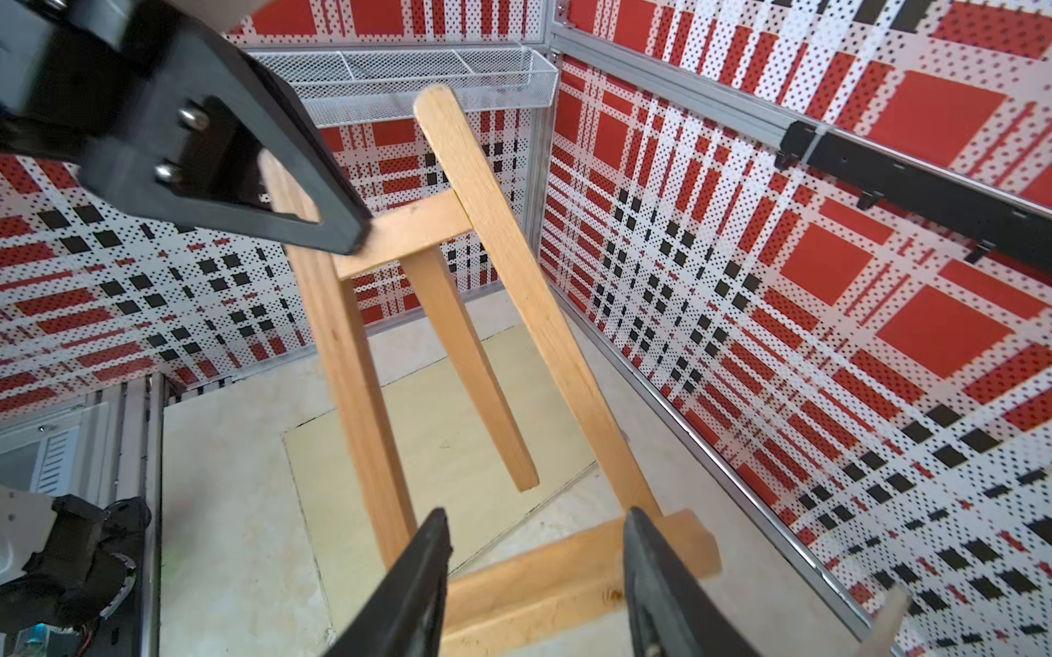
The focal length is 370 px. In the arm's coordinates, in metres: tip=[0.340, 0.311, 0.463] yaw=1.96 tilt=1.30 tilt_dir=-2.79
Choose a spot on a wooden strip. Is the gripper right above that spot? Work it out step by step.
Wooden strip: pixel (440, 117)
Where the gripper would land: (497, 639)
Offset right in the image ~ -0.045 m
Offset up in the image ~ 0.128 m
Image right, in the arm's axes = (cos(yaw), sin(yaw)) = (cos(1.96), sin(1.96)) = (-0.379, 0.925)
Image up, in the arm's axes = (-sin(yaw), cos(yaw)) = (-0.925, -0.379)
Move = offset right * image right + offset up * image up = -0.045 * (-0.379, 0.925) + 0.128 * (-0.925, -0.379) = (-0.101, -0.090) m
New position = tip + move = (0.340, 0.311) + (-0.101, -0.090) = (0.239, 0.221) m
Length of the move = sqrt((-0.101)**2 + (-0.090)**2) = 0.135 m
Lined up (within 0.02 m)? 0.135 >= 0.02, so no
